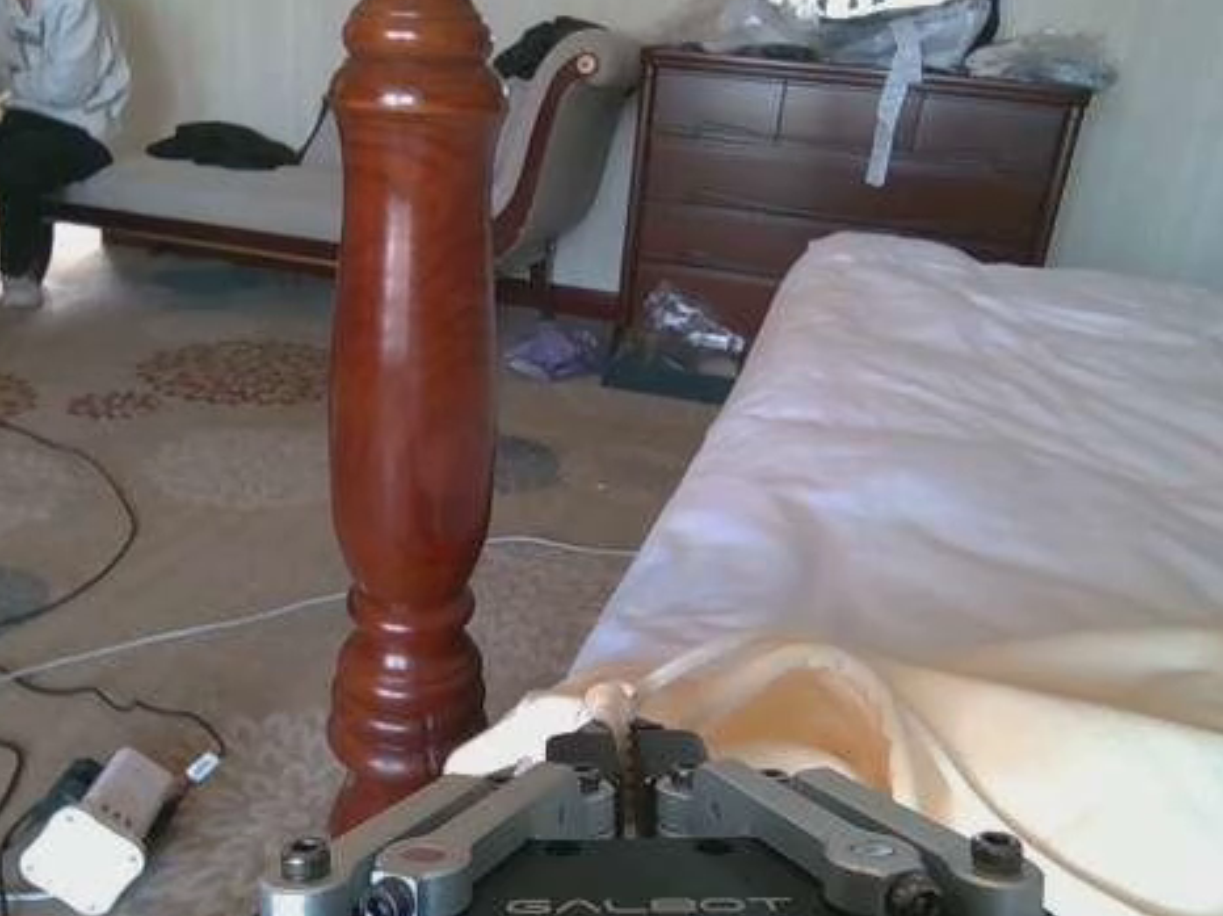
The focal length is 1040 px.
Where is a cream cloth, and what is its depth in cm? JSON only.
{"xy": [1195, 780], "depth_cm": 24.8}
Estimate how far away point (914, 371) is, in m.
0.868
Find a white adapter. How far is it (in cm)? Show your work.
Location: (87, 854)
Opposite edges: (55, 896), (159, 764)
Size in the image = sqrt((159 - 55)**2 + (896 - 764)**2) = 168 px
Physical size ~ 17.4 cm
Distance = focal length * physical size / size in the image = 1040 * 17.4 / 168 = 107.7 cm
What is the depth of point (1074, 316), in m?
1.194
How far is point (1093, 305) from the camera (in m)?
1.252
